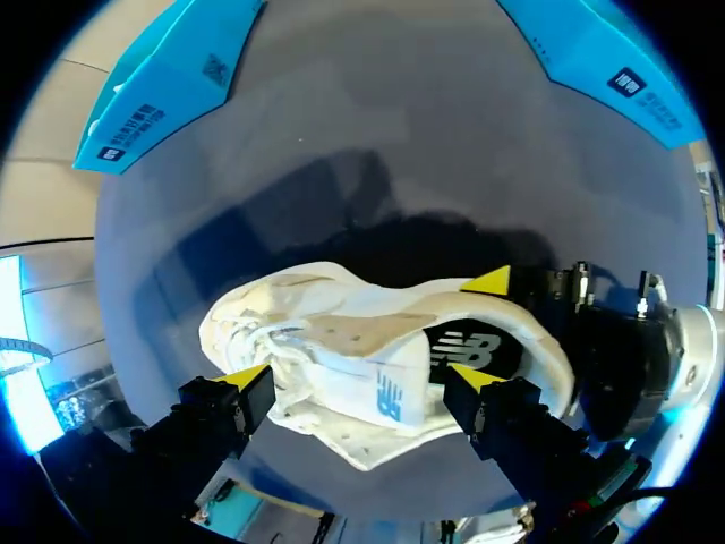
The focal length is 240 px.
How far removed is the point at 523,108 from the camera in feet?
0.508

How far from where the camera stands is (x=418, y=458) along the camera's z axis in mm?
215

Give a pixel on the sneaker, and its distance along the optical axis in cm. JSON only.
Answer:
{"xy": [341, 341], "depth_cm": 10.4}

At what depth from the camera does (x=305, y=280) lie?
0.574 ft

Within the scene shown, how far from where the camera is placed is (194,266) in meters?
0.244

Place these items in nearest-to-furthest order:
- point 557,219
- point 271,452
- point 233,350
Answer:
point 233,350 < point 557,219 < point 271,452

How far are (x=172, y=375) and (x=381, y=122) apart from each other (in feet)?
1.530

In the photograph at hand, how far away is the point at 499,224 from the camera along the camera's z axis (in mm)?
178

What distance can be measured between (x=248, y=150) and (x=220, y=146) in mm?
50

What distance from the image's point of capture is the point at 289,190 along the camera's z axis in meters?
0.210

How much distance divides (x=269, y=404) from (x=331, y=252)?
0.142 m

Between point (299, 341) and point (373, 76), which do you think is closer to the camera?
point (299, 341)

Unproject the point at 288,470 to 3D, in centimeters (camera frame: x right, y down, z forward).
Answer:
(-10.8, 28.8, 25.7)

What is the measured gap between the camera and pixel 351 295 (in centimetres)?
14.8

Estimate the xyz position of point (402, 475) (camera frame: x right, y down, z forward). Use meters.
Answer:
(0.053, 0.250, 0.222)

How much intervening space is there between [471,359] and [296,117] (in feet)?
0.900

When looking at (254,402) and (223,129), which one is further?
(223,129)

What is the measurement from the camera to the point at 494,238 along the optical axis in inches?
7.11
